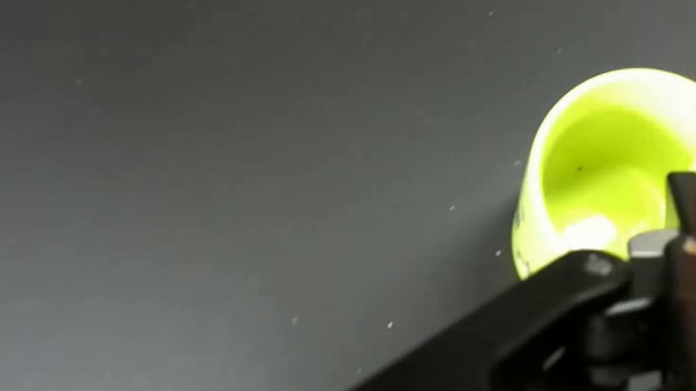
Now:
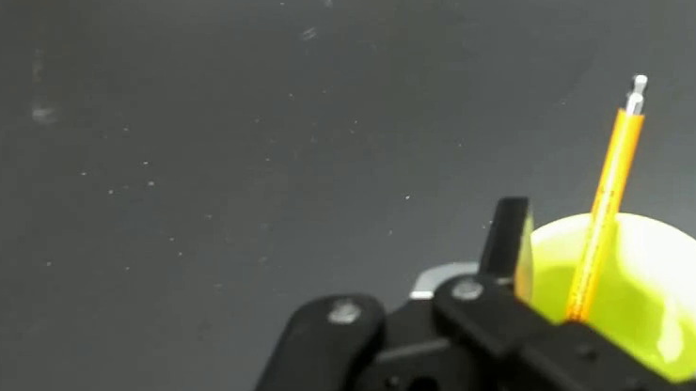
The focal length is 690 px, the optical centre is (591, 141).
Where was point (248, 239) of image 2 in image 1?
[352, 20]
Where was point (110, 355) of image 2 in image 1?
[237, 91]
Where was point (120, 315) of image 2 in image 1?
[246, 61]
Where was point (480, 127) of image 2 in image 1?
out of view
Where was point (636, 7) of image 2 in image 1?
out of view
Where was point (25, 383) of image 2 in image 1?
[172, 98]
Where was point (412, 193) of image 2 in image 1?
[494, 10]
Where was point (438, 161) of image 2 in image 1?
out of view
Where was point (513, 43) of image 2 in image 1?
out of view
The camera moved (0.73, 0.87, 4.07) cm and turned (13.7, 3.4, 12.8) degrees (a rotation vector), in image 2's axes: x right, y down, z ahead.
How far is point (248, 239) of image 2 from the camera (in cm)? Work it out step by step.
In image 1: (352, 20)
Lens distortion: small
Corrected for the turn = (352, 20) rotated by (-13.7, -3.4, -12.8) degrees = (303, 246)
Parallax in x = 303 - 248 = 55 px
Pixels from centre = 303 - 591 = -288 px
Depth = (focal length * move right - pixels from centre * move ahead) / parallax = (690 * 0.73 - (-288) * 4.07) / 55 = (503.7 - (-1172.16)) / 55 = 1675.86 / 55 = 30.5 cm
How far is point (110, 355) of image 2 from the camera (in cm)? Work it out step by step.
In image 1: (237, 91)
Lens distortion: small
Corrected for the turn = (237, 91) rotated by (-13.7, -3.4, -12.8) degrees = (190, 347)
Parallax in x = 190 - 110 = 80 px
Pixels from centre = 190 - 591 = -401 px
Depth = (focal length * move right - pixels from centre * move ahead) / parallax = (690 * 0.73 - (-401) * 4.07) / 80 = (503.7 - (-1632.07)) / 80 = 2135.77 / 80 = 26.7 cm
